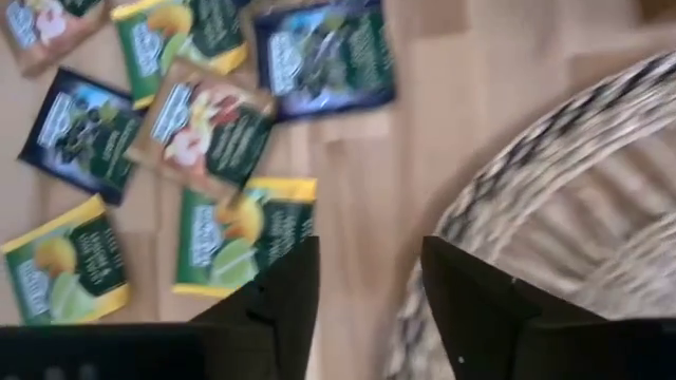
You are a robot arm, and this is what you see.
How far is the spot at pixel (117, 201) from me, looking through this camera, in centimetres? 19.9 cm
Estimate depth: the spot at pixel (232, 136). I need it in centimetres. 18.6 cm
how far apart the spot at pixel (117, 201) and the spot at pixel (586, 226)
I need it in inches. 9.7 in
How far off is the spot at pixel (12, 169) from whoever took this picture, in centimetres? 21.6 cm
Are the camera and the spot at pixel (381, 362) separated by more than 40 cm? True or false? false
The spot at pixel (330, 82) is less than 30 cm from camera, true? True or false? true
